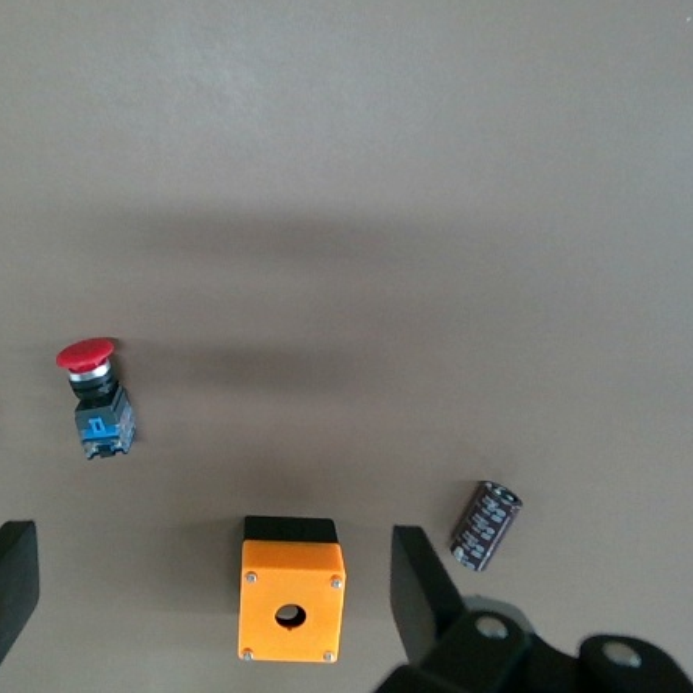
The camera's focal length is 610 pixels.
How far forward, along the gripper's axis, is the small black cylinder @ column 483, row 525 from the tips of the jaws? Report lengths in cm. 27.2
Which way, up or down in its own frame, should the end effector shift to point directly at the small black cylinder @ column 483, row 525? down
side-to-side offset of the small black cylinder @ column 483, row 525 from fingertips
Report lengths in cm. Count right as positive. 18.0
